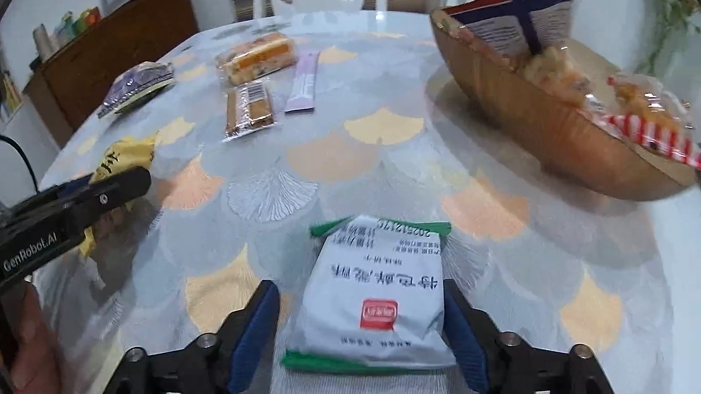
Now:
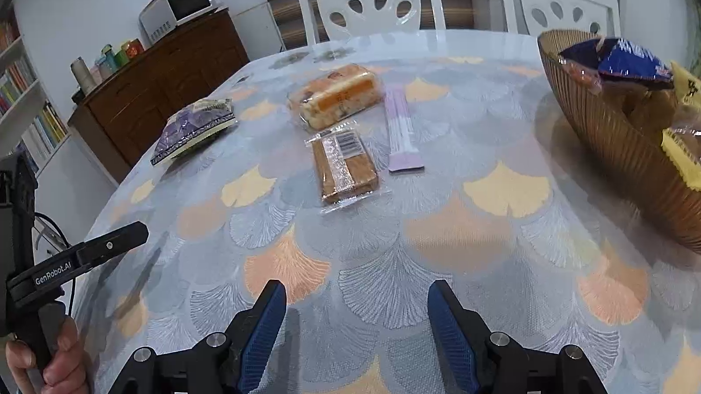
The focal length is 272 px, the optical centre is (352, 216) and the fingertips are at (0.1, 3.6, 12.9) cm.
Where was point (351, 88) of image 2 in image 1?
[269, 50]
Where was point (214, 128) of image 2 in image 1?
[154, 86]
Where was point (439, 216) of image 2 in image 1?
[316, 143]
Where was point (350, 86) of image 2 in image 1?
[268, 49]
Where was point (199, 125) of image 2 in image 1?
[142, 83]
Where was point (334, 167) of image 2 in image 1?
[239, 109]
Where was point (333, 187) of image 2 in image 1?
[234, 123]
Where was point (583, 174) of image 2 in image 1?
[464, 119]
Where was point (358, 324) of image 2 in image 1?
[236, 220]
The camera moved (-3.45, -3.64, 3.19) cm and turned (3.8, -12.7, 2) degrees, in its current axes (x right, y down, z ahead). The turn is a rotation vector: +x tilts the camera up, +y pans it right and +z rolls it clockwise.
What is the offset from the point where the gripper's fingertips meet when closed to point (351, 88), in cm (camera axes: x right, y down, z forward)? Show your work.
In image 1: (269, 50)
Lens distortion: too large to triangulate
Depth by eye ≈ 21.6 cm
Right of the camera ≈ -0.1 cm
Down from the camera ≈ -11.1 cm
From the fingertips = (right, down, depth) - fingertips = (-0.1, -11.1, 21.6) - (0.1, 3.6, 12.9) = (-0.2, -14.7, 8.7) cm
Between the fingers? no
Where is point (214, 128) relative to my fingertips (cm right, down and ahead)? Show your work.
In image 1: (154, 86)
Lens distortion: too large to triangulate
Depth by eye ≈ 26.1 cm
Right of the camera ≈ -15.3 cm
Down from the camera ≈ -9.6 cm
From the fingertips = (right, down, depth) - fingertips = (-15.3, -9.6, 26.1) - (0.1, 3.6, 12.9) = (-15.4, -13.2, 13.2) cm
Between the fingers? no
